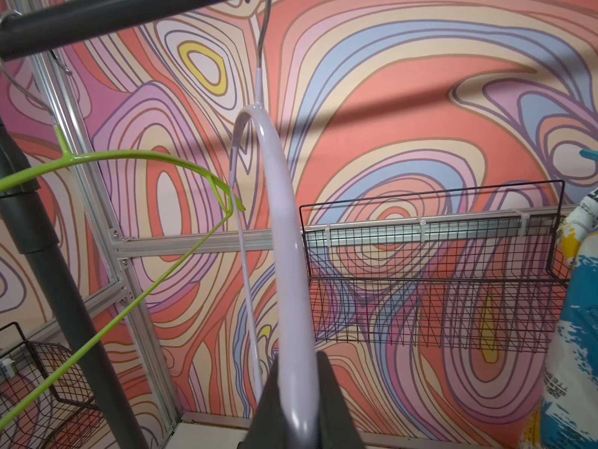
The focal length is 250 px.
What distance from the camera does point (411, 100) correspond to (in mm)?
385

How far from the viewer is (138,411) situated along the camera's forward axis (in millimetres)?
598

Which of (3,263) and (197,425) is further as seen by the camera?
(197,425)

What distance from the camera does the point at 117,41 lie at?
1.449ft

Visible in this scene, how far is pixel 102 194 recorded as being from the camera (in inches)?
20.47

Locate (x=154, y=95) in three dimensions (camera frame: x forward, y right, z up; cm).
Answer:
(45.9, -26.5, 22.0)

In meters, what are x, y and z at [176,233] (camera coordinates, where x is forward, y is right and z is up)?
(0.531, -0.259, -0.017)

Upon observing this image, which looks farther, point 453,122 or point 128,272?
point 128,272

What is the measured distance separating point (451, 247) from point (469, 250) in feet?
0.094

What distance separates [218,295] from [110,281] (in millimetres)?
236

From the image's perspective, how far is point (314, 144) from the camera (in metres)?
0.432

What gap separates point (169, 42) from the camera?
0.428 m

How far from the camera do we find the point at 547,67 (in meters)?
0.339

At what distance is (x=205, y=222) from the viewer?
513 millimetres

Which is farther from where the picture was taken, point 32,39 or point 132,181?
point 132,181

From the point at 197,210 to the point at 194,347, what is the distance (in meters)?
0.326

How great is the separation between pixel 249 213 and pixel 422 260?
33.1 centimetres
